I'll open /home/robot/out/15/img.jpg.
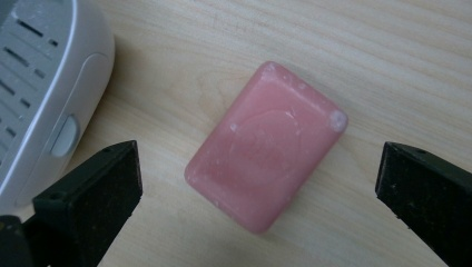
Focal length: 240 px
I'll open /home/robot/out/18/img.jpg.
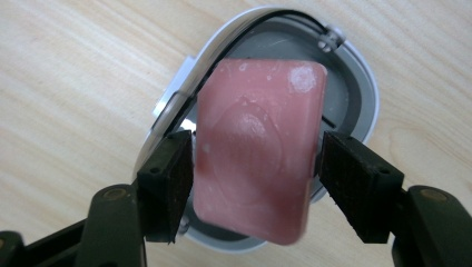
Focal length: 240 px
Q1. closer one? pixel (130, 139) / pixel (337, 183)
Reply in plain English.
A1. The closer one is pixel (337, 183).

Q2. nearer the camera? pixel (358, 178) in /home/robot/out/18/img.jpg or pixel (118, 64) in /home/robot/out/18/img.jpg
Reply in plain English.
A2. Pixel (358, 178) in /home/robot/out/18/img.jpg is closest.

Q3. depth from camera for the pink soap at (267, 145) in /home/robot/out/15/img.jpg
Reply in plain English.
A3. Its depth is about 12 cm.

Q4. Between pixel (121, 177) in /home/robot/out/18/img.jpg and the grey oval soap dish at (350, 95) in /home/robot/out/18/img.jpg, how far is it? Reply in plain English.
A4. The distance is about 17 cm.

